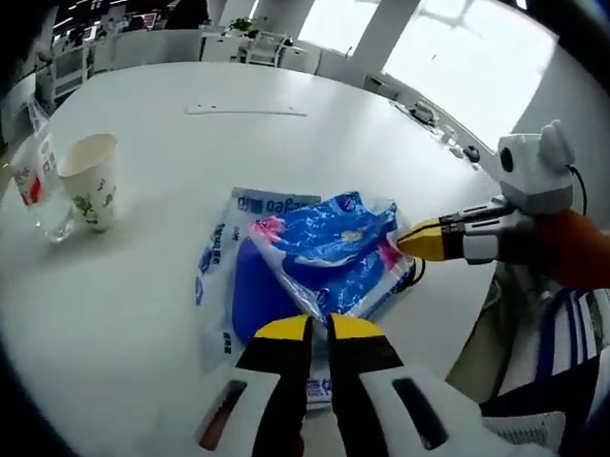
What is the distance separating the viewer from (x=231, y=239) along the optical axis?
0.200m

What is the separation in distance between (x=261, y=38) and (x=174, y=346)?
3426 millimetres

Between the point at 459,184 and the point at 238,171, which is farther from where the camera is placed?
the point at 459,184

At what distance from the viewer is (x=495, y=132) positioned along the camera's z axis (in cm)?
140.4

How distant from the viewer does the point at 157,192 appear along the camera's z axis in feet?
0.686

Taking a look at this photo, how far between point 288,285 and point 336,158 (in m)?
0.308

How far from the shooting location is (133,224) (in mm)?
175

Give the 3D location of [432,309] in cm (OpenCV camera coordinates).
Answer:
(15.9, 10.5, 22.7)

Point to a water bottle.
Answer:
[33,170]

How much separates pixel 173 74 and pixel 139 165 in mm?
521

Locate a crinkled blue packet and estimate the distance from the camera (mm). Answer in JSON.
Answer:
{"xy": [329, 255], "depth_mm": 154}

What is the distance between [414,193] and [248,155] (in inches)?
12.98

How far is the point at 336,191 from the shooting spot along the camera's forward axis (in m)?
0.315

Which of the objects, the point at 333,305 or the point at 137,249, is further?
the point at 137,249

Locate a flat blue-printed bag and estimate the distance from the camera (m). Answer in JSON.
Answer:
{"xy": [223, 284], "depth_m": 0.171}

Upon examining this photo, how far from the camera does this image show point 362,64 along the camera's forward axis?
2.288m

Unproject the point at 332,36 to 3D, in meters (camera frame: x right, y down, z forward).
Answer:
(0.386, -3.122, 2.509)

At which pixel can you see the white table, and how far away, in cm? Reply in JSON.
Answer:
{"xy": [169, 108], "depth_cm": 33.2}

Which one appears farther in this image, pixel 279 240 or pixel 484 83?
pixel 484 83

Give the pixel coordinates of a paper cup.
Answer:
(90, 178)

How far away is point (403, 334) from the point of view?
19.5 cm

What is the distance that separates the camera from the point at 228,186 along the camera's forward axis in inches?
9.92
